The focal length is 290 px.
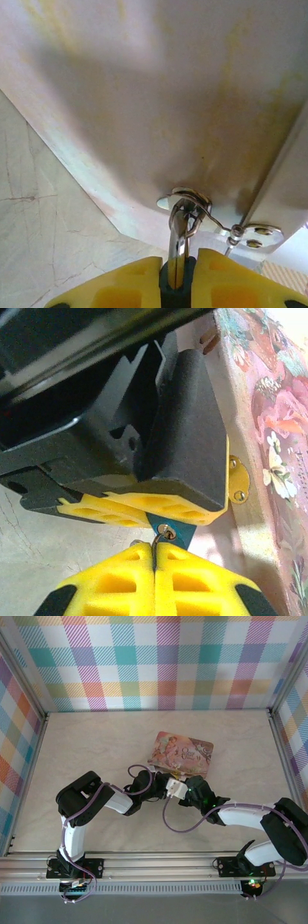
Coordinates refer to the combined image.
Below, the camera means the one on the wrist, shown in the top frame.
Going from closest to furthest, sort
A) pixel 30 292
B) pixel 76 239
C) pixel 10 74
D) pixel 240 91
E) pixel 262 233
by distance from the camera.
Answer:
pixel 240 91, pixel 10 74, pixel 262 233, pixel 30 292, pixel 76 239

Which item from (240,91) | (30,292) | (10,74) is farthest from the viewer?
(30,292)

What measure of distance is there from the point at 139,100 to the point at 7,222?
0.207ft

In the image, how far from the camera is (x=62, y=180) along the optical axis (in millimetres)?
117

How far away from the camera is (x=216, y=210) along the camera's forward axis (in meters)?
0.097

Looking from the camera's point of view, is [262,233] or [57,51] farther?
[262,233]

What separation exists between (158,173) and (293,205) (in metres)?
0.041

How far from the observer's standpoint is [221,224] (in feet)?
0.350

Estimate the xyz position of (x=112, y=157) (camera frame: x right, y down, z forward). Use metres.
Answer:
(-0.013, 0.001, 0.095)

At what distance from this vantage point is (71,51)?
0.059 meters

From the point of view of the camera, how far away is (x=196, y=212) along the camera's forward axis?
8.9cm

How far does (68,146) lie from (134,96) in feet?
0.140

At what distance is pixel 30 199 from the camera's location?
4.04 inches

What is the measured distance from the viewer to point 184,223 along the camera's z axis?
84mm

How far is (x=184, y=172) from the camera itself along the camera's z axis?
8.5 cm

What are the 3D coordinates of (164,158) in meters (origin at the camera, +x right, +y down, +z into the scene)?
(0.003, 0.001, 0.083)

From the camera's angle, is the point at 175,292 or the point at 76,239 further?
the point at 76,239

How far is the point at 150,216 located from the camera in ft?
0.447

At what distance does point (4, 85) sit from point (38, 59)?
1.9 centimetres

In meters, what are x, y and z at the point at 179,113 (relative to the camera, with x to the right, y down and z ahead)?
(0.006, -0.009, 0.064)

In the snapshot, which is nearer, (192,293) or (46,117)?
(192,293)

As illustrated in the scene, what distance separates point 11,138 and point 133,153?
0.036m
